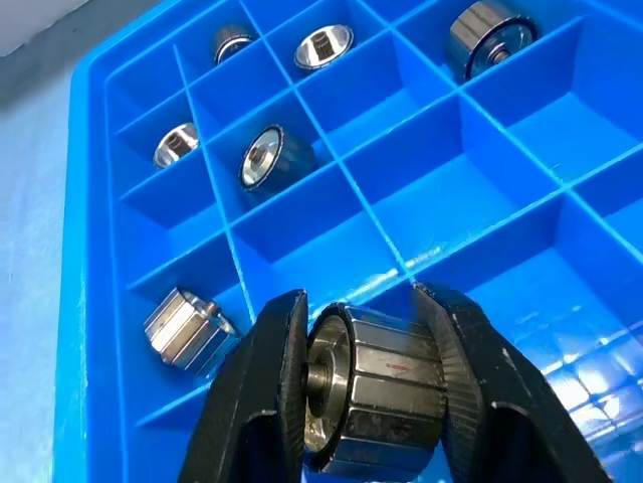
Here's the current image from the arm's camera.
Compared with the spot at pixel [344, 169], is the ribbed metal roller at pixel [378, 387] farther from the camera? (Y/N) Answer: N.
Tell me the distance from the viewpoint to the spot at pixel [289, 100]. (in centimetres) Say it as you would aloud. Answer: Eighteen centimetres.
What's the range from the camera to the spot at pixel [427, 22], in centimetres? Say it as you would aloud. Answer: Eighteen centimetres.
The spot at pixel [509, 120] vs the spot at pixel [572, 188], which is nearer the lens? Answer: The spot at pixel [572, 188].
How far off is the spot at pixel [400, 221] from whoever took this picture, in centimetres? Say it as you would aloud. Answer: Seventeen centimetres.
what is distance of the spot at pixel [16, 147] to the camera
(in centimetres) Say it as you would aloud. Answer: Thirty-five centimetres.
